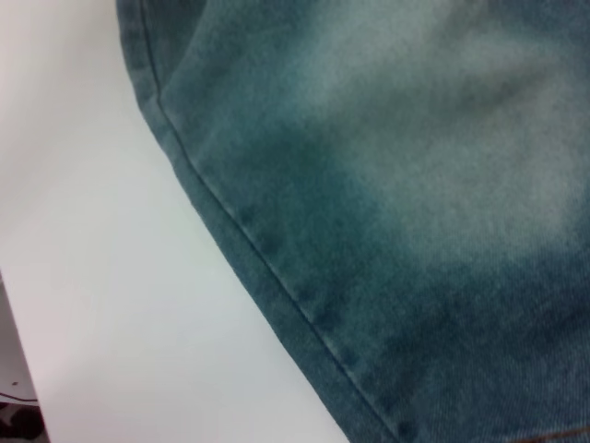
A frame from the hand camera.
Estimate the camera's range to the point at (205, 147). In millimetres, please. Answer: approx. 289mm
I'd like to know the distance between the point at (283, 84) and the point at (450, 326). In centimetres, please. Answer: approx. 14.7cm
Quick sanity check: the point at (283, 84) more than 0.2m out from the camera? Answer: yep
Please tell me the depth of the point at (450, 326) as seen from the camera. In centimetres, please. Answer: approx. 21.0cm
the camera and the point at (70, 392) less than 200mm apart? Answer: nope
